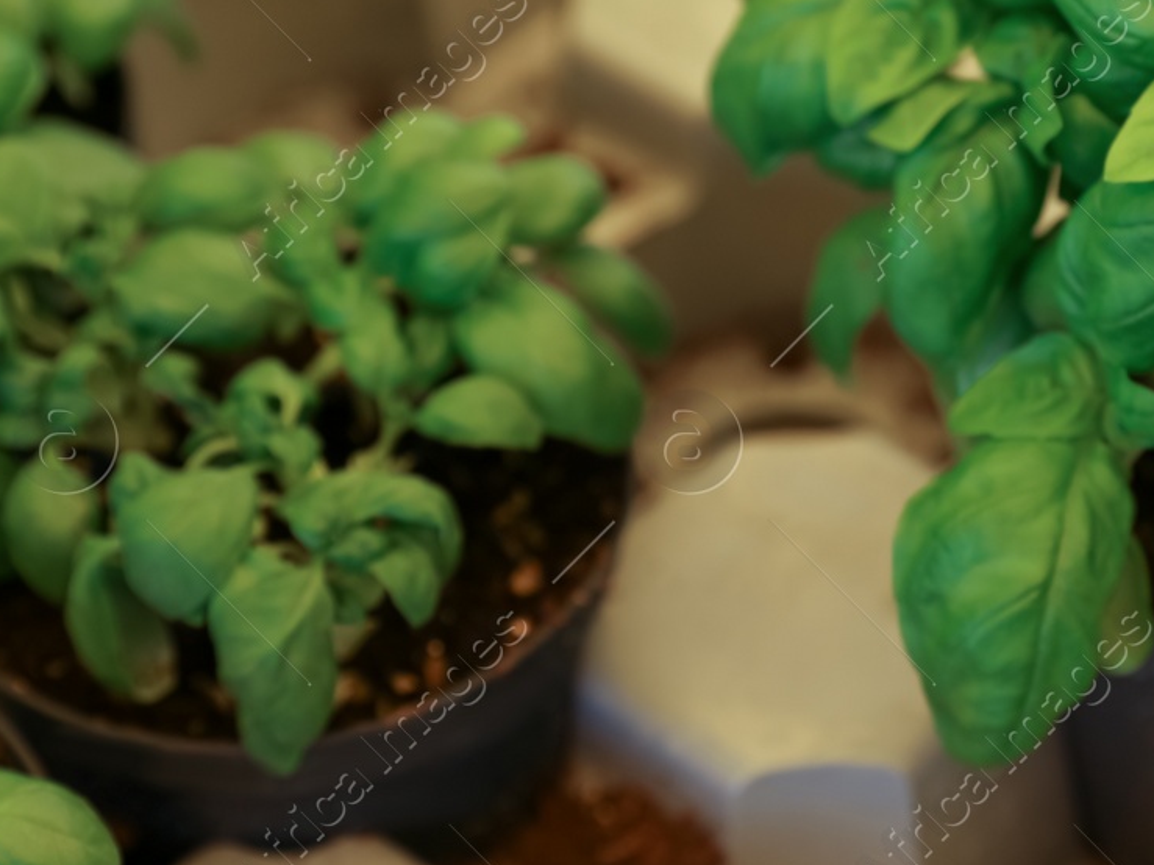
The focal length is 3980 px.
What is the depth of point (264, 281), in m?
0.649
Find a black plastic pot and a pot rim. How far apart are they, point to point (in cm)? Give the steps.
Black plastic pot: pixel (341, 767), depth ≈ 64.3 cm
Pot rim: pixel (331, 733), depth ≈ 63.4 cm
Offset across the image ≈ 0.7 cm
Depth offset = 64.3 - 63.4 = 0.9 cm
Total distance = √(offset across the image² + depth offset²) = √(0.7² + 0.9²) = 1.1 cm
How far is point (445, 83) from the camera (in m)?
0.848
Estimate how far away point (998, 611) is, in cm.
59.4
